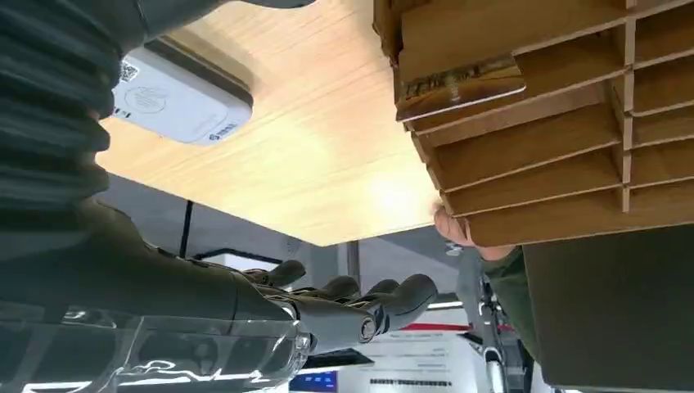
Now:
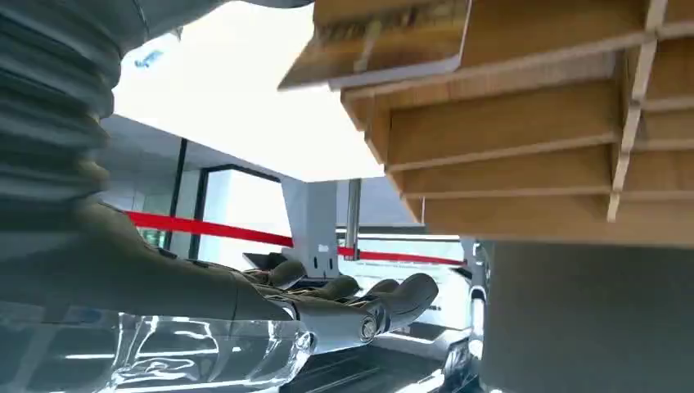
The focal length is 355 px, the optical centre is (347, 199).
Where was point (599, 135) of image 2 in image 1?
[605, 142]
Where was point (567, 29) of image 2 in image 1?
[574, 71]
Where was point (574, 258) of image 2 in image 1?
[598, 255]
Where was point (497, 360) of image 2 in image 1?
[553, 357]
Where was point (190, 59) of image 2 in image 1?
[242, 132]
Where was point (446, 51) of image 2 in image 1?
[515, 85]
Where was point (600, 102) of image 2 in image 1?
[600, 120]
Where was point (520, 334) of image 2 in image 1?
[568, 329]
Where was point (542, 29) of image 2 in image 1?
[556, 72]
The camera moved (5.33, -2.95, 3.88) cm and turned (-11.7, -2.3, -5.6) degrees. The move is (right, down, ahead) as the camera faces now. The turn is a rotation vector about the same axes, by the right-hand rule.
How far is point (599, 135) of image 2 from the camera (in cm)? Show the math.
Same point in image 1: (605, 142)
Lens distortion: small
With the camera's turn undone = (605, 142) rotated by (11.7, 2.3, 5.6) degrees = (650, 90)
Shift in x = 650 - 599 = 51 px
Pixels from centre = 650 - 347 = 303 px
Depth = (focal length × move right - pixels from centre × move ahead) / shift = (355 × 5.33 - 303 × 3.88) / 51 = (1892.15 - 1175.64) / 51 = 716.51 / 51 = 14.0 cm
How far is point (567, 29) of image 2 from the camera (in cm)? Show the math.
Same point in image 1: (574, 71)
Lens distortion: small
With the camera's turn undone = (574, 71) rotated by (11.7, 2.3, 5.6) degrees = (635, 4)
Shift in x = 635 - 567 = 68 px
Pixels from centre = 635 - 347 = 288 px
Depth = (focal length × move right - pixels from centre × move ahead) / shift = (355 × 5.33 - 288 × 3.88) / 68 = (1892.15 - 1117.44) / 68 = 774.71 / 68 = 11.4 cm
